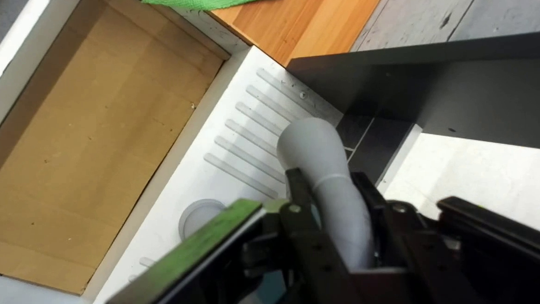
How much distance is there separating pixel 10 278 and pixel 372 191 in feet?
1.36

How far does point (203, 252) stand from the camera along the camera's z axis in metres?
0.10

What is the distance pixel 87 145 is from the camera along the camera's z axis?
0.37 metres

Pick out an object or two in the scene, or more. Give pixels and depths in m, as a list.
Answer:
- nozzle [312,145]: 0.170 m

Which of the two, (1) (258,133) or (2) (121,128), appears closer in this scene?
(1) (258,133)

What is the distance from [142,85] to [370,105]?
0.799 ft

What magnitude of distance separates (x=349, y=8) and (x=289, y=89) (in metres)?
0.10

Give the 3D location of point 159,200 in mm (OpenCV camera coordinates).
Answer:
(-100, 44, 308)

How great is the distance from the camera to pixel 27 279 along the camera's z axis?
1.233 ft

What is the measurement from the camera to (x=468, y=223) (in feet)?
0.37

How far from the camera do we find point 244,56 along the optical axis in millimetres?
308

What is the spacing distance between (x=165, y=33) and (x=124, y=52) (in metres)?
0.05

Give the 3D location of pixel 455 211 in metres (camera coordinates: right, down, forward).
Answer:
(0.065, 0.021, 0.117)

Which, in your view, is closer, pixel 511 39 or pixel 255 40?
pixel 511 39

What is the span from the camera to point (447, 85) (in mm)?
181

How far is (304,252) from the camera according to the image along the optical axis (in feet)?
0.31

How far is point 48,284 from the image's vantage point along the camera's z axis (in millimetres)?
386

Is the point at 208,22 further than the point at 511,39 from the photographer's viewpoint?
Yes
